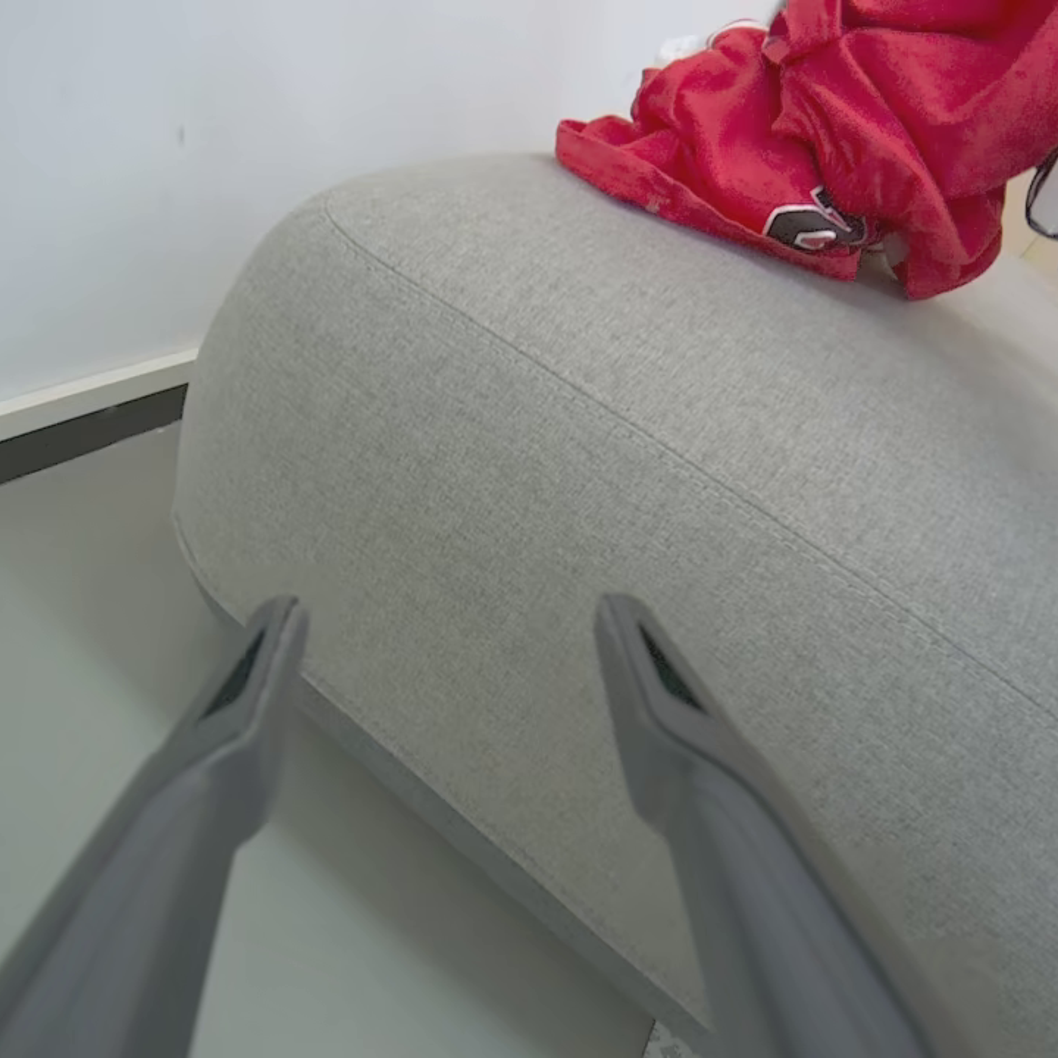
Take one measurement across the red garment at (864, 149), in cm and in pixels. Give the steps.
Actual size ~ 23.0 cm
Endpoints: (557, 149), (1051, 149)
Size in pixels = 1051 - 557 = 494 px
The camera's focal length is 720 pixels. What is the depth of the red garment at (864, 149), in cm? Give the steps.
Distance from the camera = focal length * actual size / size in pixels = 720 * 23.0 / 494 = 33.5 cm
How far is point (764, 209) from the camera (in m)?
0.349
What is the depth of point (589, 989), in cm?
44.2
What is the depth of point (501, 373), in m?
0.291
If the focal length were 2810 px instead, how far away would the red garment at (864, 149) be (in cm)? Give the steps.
Distance from the camera = focal length * actual size / size in pixels = 2810 * 23.0 / 494 = 130.8 cm
